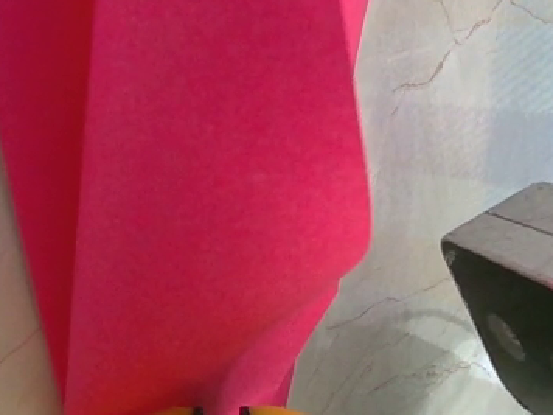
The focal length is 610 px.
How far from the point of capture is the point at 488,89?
18.1cm

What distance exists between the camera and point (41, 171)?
6.5 cm

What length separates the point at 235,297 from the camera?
8.4cm

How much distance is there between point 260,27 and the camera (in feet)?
0.237

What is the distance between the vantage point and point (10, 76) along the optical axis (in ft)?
0.198

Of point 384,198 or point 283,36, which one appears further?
point 384,198

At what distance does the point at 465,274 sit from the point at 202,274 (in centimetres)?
6.0

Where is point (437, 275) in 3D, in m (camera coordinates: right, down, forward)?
(0.045, 0.019, 0.177)

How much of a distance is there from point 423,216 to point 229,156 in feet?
0.313

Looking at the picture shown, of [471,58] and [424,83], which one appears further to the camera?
[471,58]

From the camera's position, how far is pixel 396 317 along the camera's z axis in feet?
0.523

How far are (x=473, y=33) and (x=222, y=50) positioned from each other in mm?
112

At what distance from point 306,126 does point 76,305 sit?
0.037m

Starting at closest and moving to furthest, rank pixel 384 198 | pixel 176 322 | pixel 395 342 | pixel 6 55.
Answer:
pixel 6 55
pixel 176 322
pixel 384 198
pixel 395 342

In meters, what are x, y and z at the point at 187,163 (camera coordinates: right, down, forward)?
(-0.011, -0.005, 0.074)

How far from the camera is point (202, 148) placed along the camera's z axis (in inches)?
2.91

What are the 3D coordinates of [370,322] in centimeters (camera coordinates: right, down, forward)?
(2.2, 2.7, 14.7)

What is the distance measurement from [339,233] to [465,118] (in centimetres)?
9.7

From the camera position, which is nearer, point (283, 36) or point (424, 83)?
point (283, 36)

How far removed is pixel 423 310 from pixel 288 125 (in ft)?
0.359

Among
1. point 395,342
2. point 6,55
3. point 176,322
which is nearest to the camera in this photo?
point 6,55

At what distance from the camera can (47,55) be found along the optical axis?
6.2 centimetres

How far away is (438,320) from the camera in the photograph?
186 mm
